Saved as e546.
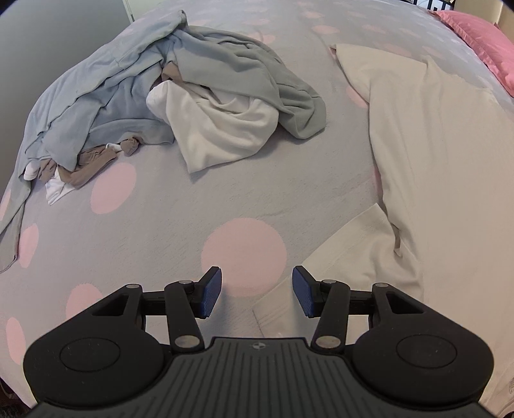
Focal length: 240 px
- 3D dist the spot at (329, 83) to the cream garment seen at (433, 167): 7.4 inches
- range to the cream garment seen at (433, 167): 9.0 inches
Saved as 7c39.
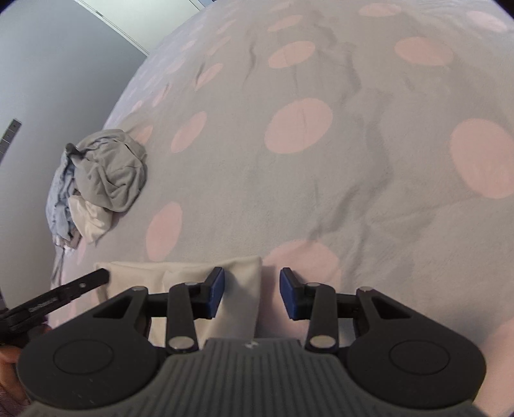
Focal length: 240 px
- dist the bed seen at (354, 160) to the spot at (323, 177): 1.1 inches
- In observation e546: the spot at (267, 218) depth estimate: 8.5 inches
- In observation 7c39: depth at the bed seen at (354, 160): 6.6 inches
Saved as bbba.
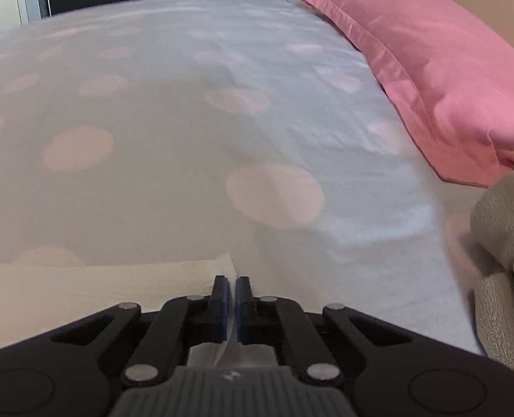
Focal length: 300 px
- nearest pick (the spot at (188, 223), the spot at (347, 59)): the spot at (188, 223)
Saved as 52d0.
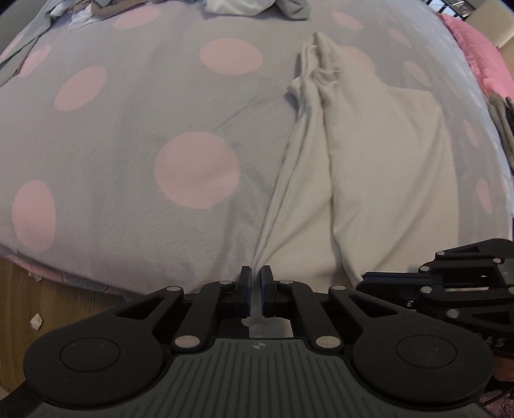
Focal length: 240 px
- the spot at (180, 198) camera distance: 7.2 inches
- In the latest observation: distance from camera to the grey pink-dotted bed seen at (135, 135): 7.3 inches
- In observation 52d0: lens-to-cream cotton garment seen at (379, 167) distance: 8.2 inches
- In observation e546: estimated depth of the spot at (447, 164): 9.1 inches
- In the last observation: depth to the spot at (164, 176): 7.2 inches
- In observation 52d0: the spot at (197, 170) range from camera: 7.5 inches
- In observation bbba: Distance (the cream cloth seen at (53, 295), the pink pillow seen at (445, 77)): 18.2 inches
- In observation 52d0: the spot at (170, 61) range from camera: 8.4 inches
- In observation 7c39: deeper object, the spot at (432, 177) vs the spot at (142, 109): the spot at (142, 109)
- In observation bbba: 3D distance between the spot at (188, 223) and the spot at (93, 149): 5.0 inches
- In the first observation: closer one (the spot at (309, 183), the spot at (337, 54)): the spot at (309, 183)
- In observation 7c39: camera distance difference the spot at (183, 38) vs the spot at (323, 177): 21.7 inches
